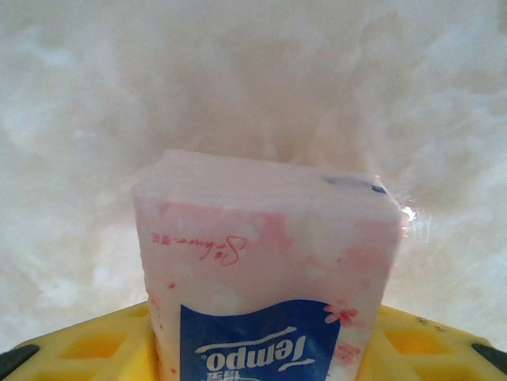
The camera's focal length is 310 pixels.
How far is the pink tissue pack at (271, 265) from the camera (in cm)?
6.0
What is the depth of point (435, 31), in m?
0.085
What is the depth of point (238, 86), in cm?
9.5
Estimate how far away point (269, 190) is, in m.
0.060
